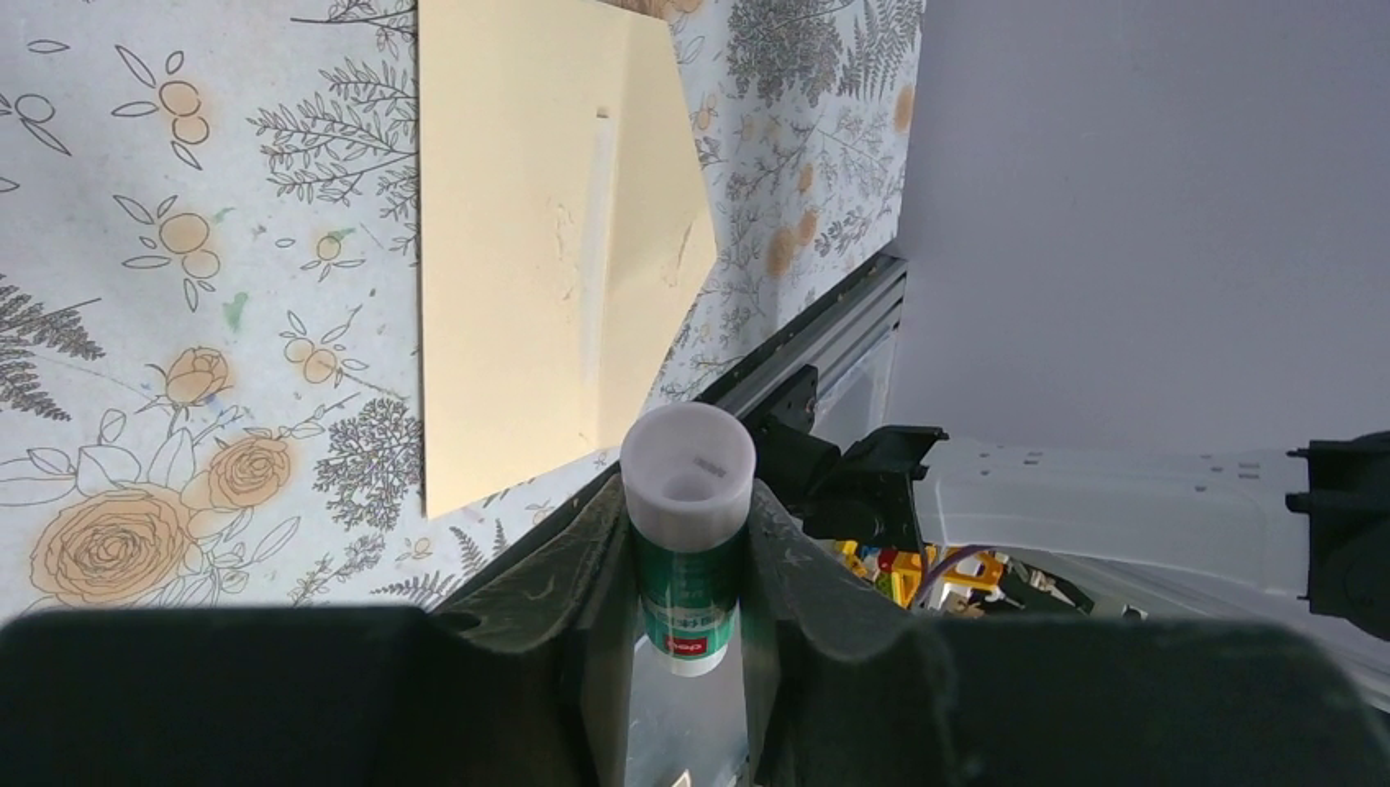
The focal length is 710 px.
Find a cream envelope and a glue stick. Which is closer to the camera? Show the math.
Cream envelope: at (566, 230), depth ≈ 32.3 cm
Glue stick: at (687, 443), depth ≈ 10.6 cm
Depths: 10.6 < 32.3
Answer: glue stick
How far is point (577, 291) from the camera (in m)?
0.343
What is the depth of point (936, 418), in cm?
81.9
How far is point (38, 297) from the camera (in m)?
0.181
